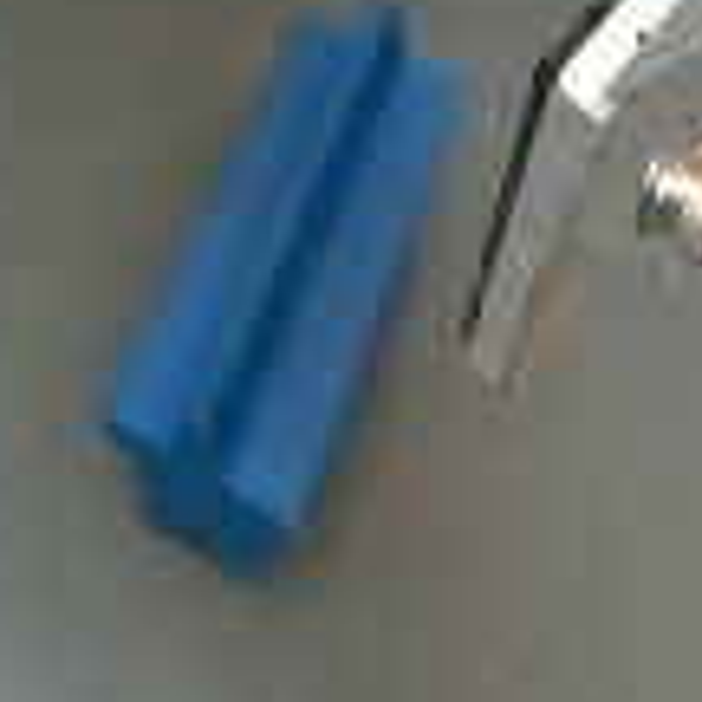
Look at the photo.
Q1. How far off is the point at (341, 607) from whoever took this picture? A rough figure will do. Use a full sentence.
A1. The distance between the lens and the point at (341, 607) is 22cm.

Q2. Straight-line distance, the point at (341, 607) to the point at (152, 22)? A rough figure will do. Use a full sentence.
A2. Going straight from the point at (341, 607) to the point at (152, 22) covers 14cm.

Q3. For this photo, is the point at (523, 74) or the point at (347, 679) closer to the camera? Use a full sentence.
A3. The point at (523, 74) and the point at (347, 679) differ in depth, and the closer of them is the point at (347, 679).

